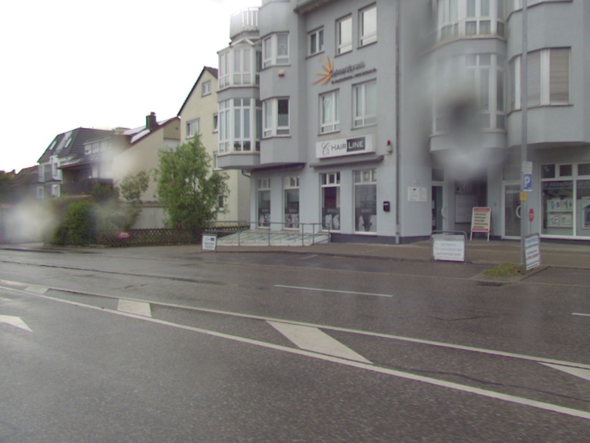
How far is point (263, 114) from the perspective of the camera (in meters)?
23.3

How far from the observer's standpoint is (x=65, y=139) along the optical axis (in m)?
67.0

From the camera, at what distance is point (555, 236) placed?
54.9 feet

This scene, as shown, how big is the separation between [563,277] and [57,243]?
27.8m

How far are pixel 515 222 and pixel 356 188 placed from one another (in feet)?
20.1

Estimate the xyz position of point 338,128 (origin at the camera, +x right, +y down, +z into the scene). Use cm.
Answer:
(178, -368, 2100)

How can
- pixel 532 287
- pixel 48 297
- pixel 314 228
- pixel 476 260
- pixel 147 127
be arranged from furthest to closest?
1. pixel 147 127
2. pixel 314 228
3. pixel 476 260
4. pixel 48 297
5. pixel 532 287

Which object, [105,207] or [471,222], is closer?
[471,222]

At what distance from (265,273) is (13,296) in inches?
232

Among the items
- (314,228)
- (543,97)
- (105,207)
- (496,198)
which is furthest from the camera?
(105,207)

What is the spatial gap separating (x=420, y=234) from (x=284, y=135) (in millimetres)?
7656

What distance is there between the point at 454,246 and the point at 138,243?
22.1 m

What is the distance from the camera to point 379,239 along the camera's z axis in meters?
19.1

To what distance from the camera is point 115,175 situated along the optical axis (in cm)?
4629

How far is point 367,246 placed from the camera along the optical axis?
62.9 ft

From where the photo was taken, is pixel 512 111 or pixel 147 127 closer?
pixel 512 111

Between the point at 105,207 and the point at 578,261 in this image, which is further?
the point at 105,207

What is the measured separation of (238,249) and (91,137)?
47.3m

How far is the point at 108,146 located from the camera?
51.3 m

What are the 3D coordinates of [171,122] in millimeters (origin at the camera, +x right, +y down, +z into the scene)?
(-11585, -9161, 49877)

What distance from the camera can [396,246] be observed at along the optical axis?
18024 millimetres

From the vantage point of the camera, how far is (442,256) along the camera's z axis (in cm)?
1409

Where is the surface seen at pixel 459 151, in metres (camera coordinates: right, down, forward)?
(5.69, -2.34, 17.63)
